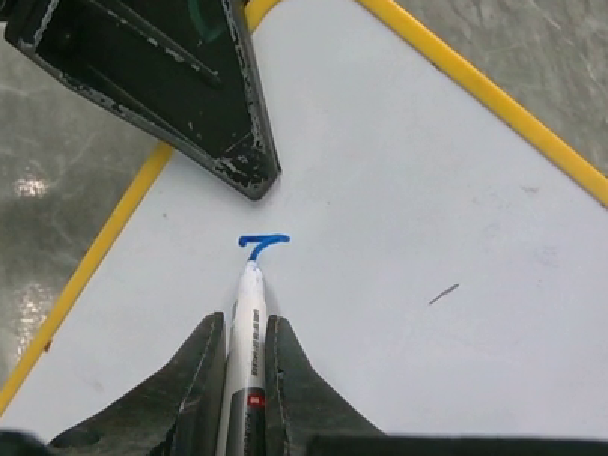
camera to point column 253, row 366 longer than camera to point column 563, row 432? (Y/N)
N.

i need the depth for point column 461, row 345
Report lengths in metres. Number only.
0.202

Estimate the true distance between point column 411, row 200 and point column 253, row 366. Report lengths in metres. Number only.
0.084

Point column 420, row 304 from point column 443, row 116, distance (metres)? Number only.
0.062

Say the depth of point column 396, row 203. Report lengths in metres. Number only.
0.194

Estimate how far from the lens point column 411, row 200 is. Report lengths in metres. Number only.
0.192

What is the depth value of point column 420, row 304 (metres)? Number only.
0.201

